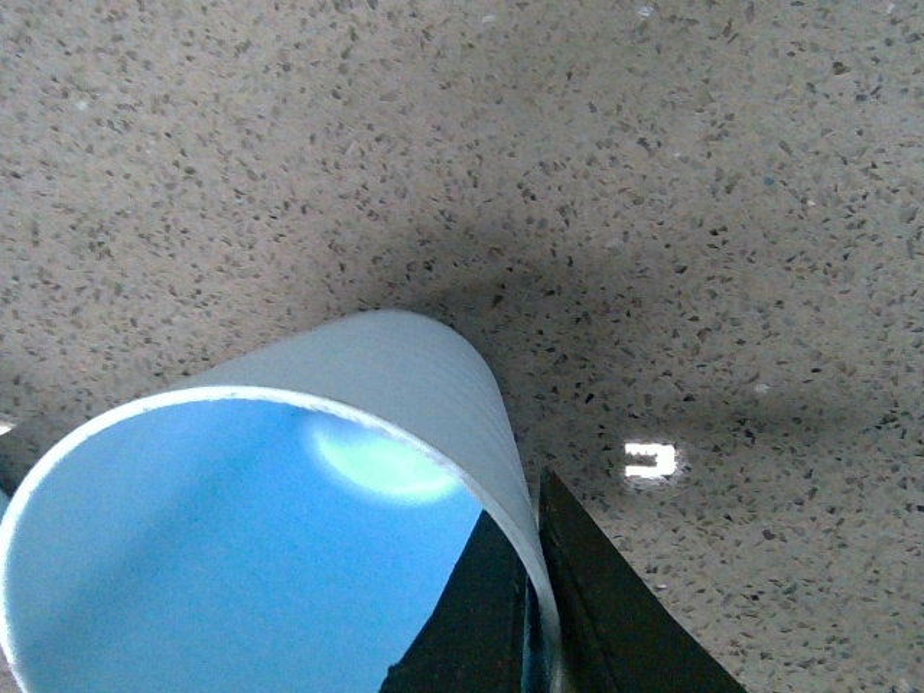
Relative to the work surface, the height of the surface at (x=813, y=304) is 0.0 cm.
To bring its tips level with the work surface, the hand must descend 5.2 cm.
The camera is 14.9 cm above the work surface.
